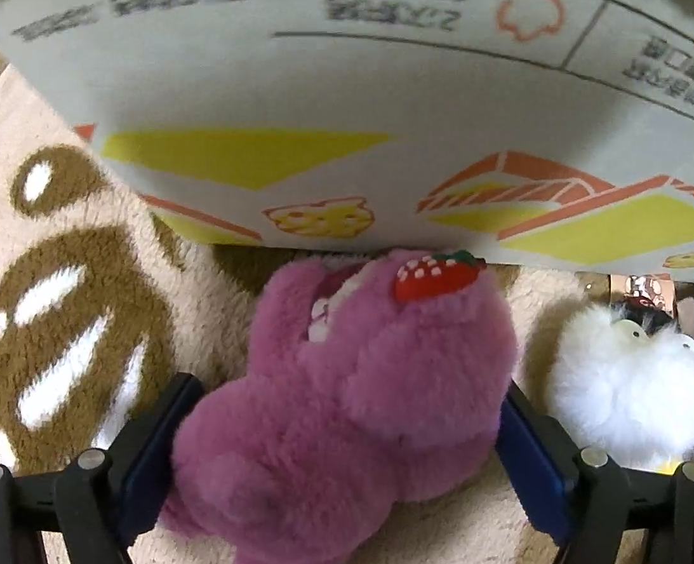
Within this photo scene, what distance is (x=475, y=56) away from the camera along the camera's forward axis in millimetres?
40

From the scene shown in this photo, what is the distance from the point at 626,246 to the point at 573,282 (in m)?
0.034

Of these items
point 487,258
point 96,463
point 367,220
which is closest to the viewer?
point 96,463

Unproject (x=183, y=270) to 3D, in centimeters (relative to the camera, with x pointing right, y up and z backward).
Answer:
(-5.5, 0.4, -12.4)

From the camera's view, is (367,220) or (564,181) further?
(367,220)

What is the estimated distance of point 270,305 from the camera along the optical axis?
94mm

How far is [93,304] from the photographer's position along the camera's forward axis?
0.119 m

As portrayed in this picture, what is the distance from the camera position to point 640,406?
0.074 metres

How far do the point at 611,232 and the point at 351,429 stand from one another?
0.269 feet

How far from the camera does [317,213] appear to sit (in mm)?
93

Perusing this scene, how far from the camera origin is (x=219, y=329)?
0.121m

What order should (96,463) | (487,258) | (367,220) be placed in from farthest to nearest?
(487,258), (367,220), (96,463)

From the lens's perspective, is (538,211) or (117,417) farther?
(117,417)

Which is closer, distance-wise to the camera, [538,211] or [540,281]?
[538,211]

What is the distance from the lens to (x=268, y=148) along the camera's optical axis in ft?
0.212

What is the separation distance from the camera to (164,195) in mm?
86

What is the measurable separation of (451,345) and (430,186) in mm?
32

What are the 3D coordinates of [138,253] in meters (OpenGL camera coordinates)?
(-0.073, 0.010, -0.123)

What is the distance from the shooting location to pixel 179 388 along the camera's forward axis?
0.318 ft

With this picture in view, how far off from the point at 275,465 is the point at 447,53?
0.250 feet

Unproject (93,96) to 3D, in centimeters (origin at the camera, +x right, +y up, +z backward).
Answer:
(-4.0, 2.9, -4.8)

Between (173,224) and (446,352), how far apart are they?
0.084 metres

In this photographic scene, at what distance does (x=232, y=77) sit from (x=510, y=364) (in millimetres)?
79
